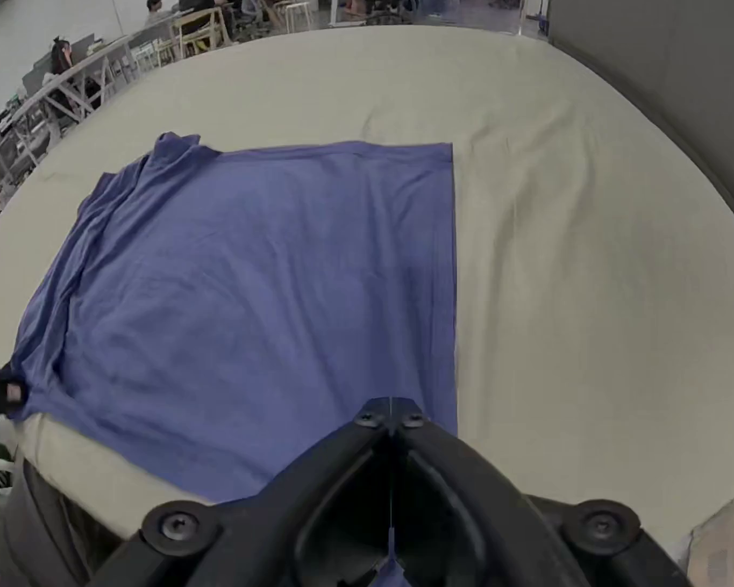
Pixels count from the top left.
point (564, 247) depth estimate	254 mm.
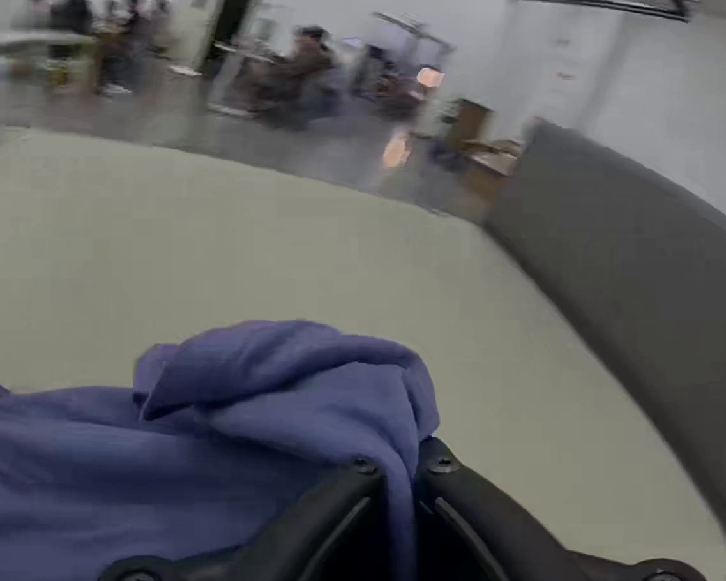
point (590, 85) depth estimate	5522 mm.
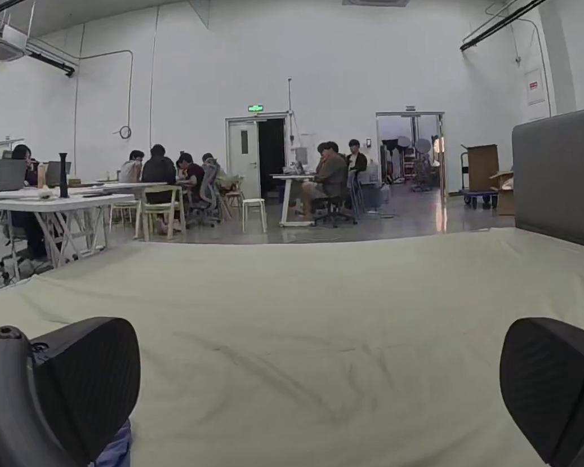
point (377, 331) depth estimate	634 mm.
